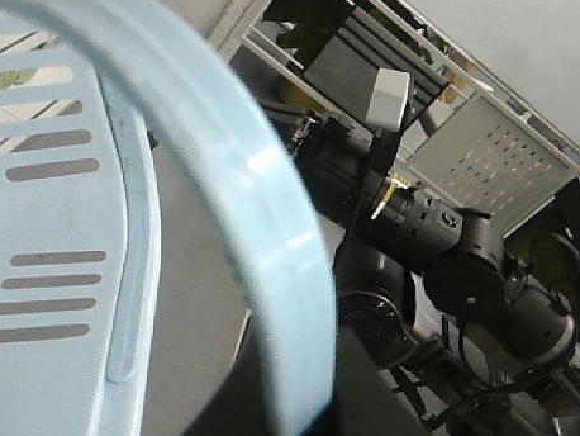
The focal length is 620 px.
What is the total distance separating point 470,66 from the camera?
1994 millimetres

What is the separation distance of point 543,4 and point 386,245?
1.673 metres

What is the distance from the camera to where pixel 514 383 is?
49.3 centimetres

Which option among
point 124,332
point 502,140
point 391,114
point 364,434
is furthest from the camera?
point 502,140

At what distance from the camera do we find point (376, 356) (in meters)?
0.487

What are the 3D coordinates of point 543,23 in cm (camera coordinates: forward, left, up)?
(187.6, -76.4, 58.6)

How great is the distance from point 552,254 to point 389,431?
86.01 inches

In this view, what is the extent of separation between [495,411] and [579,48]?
1.700m

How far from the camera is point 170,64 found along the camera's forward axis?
82mm

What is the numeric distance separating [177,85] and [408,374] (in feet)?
1.653

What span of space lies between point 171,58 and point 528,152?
219.6 cm

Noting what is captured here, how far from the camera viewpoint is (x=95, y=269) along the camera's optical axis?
0.316 metres

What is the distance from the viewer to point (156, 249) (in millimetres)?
315

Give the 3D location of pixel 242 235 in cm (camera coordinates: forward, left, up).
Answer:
(7.9, 0.6, -0.2)

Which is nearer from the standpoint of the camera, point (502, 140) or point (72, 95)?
point (72, 95)

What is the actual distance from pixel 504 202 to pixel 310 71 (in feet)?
2.737

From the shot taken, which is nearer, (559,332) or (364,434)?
(364,434)

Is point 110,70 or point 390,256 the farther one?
point 390,256

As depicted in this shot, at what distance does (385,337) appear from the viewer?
0.475 meters

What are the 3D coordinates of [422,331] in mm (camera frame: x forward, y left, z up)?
(488, -103, -89)

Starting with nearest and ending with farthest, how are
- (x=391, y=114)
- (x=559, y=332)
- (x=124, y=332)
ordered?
(x=124, y=332), (x=391, y=114), (x=559, y=332)

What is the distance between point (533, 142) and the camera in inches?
82.12

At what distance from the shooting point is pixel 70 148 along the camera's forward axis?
318mm
